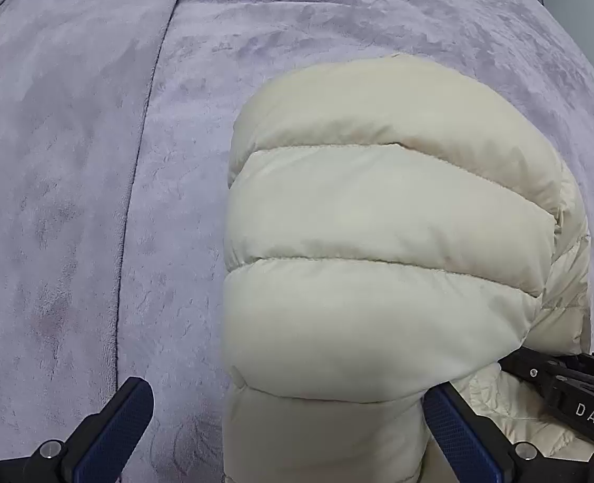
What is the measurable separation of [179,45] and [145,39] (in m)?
0.045

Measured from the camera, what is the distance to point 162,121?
26.4 cm

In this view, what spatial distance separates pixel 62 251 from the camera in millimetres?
198

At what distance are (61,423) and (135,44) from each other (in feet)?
1.229

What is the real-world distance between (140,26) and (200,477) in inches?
18.11

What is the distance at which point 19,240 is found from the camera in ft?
0.636

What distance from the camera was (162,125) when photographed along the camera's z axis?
0.862 feet

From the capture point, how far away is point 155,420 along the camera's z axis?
16.9cm

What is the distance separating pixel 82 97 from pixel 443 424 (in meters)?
0.364

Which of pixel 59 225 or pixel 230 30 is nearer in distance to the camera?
pixel 59 225

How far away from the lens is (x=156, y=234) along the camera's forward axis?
0.687 feet

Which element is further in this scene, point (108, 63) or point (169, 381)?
point (108, 63)

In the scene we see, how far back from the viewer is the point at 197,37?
0.308 metres

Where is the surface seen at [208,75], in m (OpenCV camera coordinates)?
(-0.087, -0.173, 0.294)

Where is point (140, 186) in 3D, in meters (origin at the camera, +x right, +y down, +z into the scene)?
(-0.117, -0.044, 0.225)

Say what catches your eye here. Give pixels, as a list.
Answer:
- jacket (378, 253)

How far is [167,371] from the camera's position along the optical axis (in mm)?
178

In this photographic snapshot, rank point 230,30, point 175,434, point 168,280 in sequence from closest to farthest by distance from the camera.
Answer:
1. point 175,434
2. point 168,280
3. point 230,30
